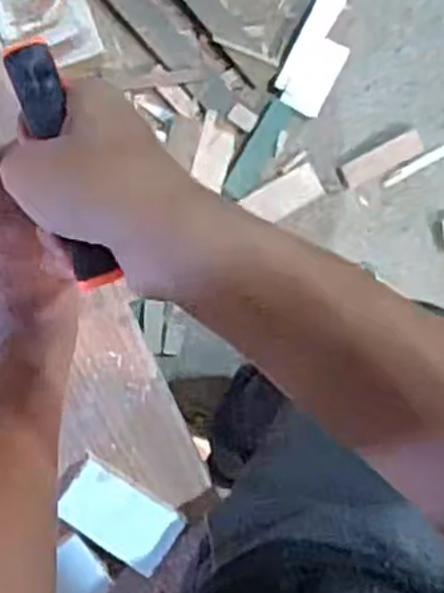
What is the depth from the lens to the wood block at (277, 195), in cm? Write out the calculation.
Opposite edges: (245, 209), (313, 168)
Actual size across the line of sight ≈ 12.8 cm
Apparent size = √((313 - 245)² + (209 - 168)²) = 79 px
Focal length ≈ 800 px
Depth = focal length × actual size / apparent size = 800 × 12.8 / 79 = 129.6 cm
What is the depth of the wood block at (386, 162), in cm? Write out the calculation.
Opposite edges: (342, 183), (421, 138)
Actual size across the line of sight ≈ 14.4 cm
Apparent size = √((421 - 342)² + (183 - 138)²) = 91 px
Depth = focal length × actual size / apparent size = 800 × 14.4 / 91 = 126.6 cm
